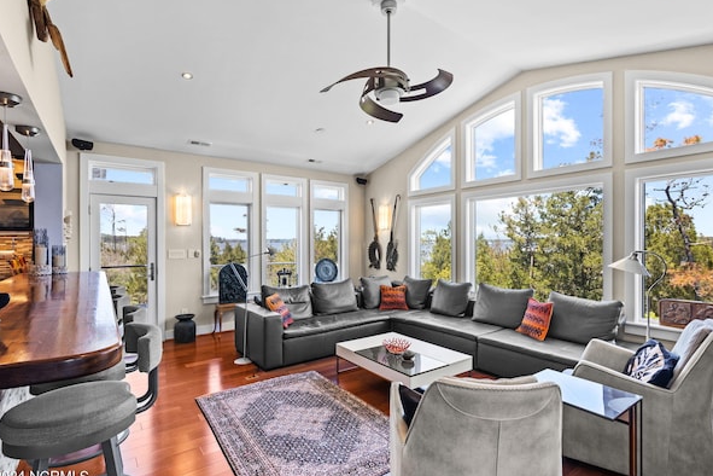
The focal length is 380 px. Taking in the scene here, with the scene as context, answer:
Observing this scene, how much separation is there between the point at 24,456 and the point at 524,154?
497cm

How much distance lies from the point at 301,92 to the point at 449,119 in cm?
234

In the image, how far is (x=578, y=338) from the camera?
3577mm

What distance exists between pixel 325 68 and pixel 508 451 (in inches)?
144

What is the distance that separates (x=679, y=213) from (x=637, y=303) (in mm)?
946

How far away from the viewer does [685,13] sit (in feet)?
9.34

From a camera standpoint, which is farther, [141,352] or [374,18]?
[374,18]

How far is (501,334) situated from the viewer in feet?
13.1

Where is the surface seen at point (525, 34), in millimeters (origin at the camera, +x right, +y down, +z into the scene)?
(1573, -1889, 3540)

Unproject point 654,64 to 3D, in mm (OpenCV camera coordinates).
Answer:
(2874, -1668, 3633)

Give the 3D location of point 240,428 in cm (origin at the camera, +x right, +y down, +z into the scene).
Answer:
(-84, 138, 278)

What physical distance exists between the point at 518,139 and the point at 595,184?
3.58 feet

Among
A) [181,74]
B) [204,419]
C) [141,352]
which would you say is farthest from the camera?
[181,74]

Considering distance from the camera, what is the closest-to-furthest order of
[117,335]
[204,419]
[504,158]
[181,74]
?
[117,335], [204,419], [181,74], [504,158]

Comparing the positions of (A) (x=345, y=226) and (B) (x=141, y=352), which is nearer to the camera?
(B) (x=141, y=352)

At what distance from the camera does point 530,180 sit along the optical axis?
4635 millimetres

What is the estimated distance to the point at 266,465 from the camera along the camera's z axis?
233 centimetres

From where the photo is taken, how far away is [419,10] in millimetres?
3253

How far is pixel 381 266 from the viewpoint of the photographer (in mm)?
6813

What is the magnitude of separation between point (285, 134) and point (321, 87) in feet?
3.73

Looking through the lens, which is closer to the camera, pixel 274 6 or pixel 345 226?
pixel 274 6

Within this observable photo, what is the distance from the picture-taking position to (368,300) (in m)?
5.40

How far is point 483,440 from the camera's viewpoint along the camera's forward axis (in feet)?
4.60
